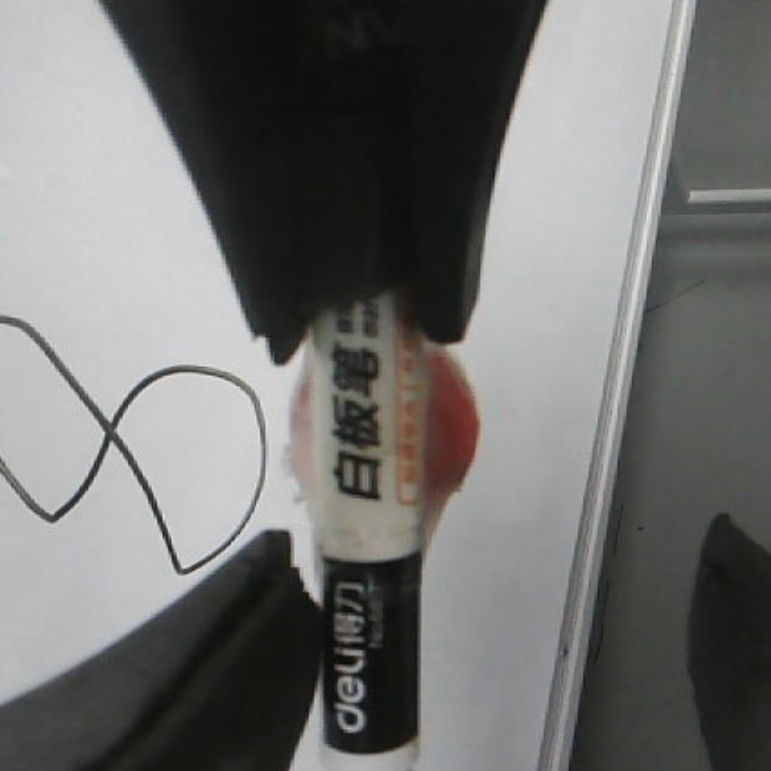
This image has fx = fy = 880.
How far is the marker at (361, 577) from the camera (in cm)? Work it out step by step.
Real size ≈ 1.3 cm
Edges: (321, 578), (418, 577)
Size in the image = √((418 - 321)² + (578 - 577)²) = 97 px
Depth = focal length · real size / size in the image = 880 · 1.3 / 97 = 11.8 cm
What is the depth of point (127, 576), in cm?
32.3
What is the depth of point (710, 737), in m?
0.11
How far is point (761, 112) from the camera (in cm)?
139.2
